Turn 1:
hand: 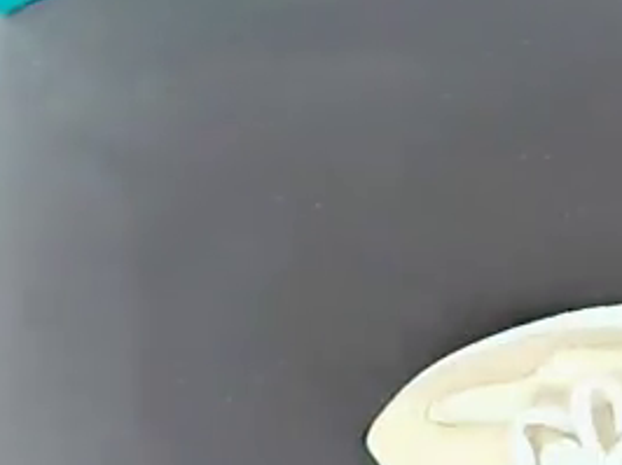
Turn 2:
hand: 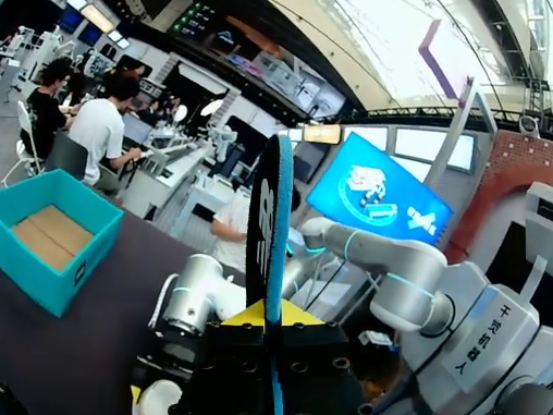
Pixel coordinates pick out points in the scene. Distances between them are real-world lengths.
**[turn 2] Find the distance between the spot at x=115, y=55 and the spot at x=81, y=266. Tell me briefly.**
Roughly 343.9 inches.

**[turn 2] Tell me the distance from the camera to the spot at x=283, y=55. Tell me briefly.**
Roughly 232.8 inches from the viewpoint.

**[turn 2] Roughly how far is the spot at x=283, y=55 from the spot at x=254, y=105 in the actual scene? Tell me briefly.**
It's about 76.4 inches.

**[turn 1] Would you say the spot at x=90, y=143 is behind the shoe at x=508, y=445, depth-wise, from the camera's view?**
Yes.

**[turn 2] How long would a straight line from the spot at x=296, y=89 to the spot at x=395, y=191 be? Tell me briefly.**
235.5 inches or so.

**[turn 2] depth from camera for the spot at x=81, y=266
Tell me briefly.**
14.3 inches.

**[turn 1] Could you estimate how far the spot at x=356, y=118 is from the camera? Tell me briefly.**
About 9.7 inches.

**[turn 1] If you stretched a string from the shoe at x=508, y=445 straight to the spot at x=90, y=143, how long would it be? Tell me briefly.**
They're about 12.1 inches apart.

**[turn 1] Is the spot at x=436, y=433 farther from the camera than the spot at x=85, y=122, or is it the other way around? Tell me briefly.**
I think the spot at x=85, y=122.

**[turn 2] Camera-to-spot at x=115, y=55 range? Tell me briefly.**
Depth: 200.4 inches.

